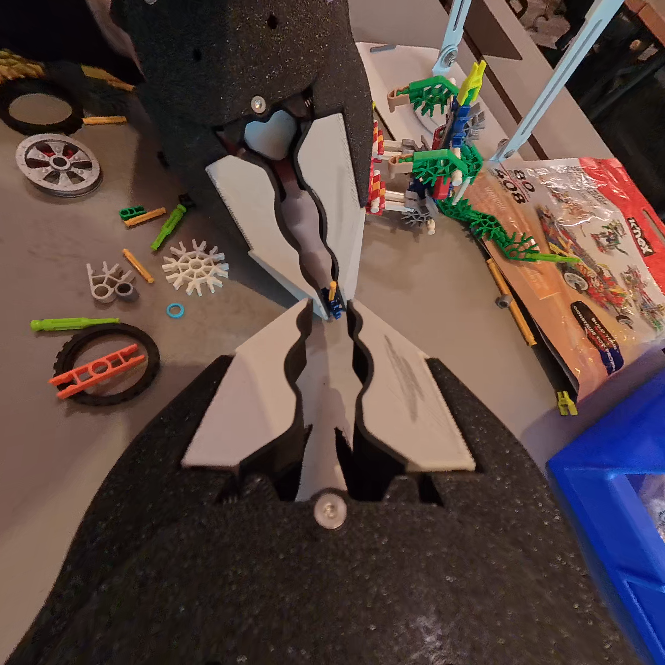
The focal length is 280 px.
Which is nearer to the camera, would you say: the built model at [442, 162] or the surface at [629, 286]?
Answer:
built model at [442, 162]
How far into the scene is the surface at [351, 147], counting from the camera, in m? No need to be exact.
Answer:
0.13
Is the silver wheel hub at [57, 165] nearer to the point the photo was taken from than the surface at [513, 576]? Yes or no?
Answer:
no
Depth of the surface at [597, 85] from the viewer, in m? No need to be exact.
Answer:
1.42
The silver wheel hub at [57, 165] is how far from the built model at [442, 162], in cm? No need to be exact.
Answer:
24
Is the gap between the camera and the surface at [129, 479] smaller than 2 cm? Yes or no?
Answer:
no
